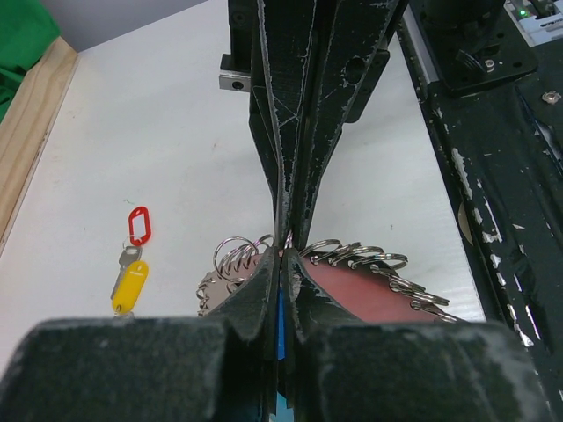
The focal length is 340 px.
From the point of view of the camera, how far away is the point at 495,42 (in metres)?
0.29

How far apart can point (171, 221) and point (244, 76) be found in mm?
200

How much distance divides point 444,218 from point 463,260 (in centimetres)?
3.4

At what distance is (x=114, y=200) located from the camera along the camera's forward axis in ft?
1.25

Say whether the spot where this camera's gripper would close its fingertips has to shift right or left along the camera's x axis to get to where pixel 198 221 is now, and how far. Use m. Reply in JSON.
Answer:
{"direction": "left", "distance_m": 0.081}

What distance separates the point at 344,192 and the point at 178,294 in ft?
0.54

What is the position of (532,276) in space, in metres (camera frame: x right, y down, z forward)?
(0.151, 0.041, 0.208)

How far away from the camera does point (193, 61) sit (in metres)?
0.47

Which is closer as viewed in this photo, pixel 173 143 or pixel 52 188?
pixel 173 143

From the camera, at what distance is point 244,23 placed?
0.14m

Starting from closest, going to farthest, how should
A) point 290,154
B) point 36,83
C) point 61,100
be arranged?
point 290,154 → point 36,83 → point 61,100

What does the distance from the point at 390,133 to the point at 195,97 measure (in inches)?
9.83

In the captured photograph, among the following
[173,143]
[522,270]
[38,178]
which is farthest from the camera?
[38,178]

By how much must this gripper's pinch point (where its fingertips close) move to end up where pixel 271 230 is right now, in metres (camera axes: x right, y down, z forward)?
(-0.011, -0.002, 0.142)

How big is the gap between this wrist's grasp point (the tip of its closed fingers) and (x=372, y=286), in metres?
0.04

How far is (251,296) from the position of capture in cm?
9.1

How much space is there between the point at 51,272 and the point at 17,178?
0.17 meters

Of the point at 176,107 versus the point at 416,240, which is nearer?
the point at 416,240

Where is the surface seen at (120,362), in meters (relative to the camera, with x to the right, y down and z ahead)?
(-0.015, 0.014, 0.031)

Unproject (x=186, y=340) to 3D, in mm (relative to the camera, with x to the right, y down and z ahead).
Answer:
(-10, 12, 32)

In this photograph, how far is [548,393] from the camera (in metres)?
0.18

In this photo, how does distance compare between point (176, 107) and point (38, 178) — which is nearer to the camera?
point (176, 107)

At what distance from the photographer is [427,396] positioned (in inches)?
1.15

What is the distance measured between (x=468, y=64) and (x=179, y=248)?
30.1cm

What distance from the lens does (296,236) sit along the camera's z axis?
0.15 metres

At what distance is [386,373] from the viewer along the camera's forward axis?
3.0 centimetres

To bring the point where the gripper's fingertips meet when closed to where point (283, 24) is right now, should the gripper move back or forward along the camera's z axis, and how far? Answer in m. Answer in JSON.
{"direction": "back", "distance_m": 0.034}
